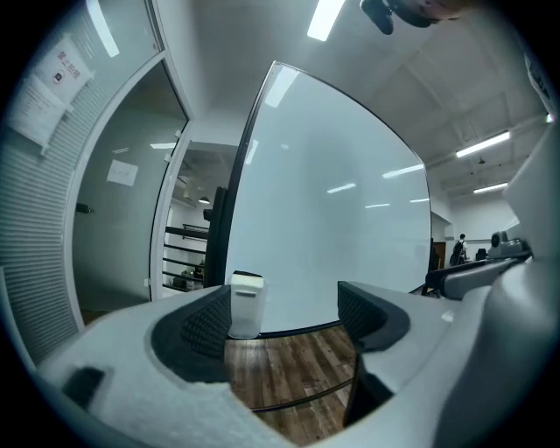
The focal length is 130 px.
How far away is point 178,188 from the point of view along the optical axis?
145.18 inches

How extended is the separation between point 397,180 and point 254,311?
726mm

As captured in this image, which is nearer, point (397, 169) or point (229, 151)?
point (397, 169)

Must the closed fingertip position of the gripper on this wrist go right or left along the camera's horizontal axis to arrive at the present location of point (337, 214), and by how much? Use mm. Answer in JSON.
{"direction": "right", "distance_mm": 139}

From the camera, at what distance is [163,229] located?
45.85 inches

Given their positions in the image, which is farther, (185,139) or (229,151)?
(229,151)

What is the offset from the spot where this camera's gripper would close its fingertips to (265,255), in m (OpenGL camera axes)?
(-0.044, -0.015, -0.163)

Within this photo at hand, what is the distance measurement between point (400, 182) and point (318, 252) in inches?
22.10

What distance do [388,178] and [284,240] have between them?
51.9 centimetres

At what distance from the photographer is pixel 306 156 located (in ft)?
1.061

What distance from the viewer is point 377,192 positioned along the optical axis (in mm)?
410

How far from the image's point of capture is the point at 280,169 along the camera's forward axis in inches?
11.71

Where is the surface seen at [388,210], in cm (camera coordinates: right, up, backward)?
(41.0, 4.7, -42.8)

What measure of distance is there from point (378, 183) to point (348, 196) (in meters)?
0.187

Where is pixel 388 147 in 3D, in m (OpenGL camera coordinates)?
(0.513, 0.364, -0.484)

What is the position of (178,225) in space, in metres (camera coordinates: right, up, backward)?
(-3.734, -0.096, -4.005)

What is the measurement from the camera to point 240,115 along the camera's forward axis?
1614 mm

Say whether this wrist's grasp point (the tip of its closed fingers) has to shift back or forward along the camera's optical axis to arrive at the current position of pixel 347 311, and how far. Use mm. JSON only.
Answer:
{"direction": "back", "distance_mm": 41}

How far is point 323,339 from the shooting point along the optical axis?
1086 mm

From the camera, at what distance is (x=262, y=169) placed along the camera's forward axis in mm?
284

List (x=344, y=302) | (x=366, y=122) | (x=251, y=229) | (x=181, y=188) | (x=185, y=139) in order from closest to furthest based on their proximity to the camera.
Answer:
(x=344, y=302)
(x=251, y=229)
(x=366, y=122)
(x=185, y=139)
(x=181, y=188)

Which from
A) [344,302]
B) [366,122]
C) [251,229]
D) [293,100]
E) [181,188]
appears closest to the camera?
[344,302]

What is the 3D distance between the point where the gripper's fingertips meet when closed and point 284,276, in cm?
18.5

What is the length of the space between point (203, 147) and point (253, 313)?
6.924ft

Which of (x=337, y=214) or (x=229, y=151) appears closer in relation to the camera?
(x=337, y=214)

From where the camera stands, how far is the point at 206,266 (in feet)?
0.740

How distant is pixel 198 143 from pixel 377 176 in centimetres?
204.2
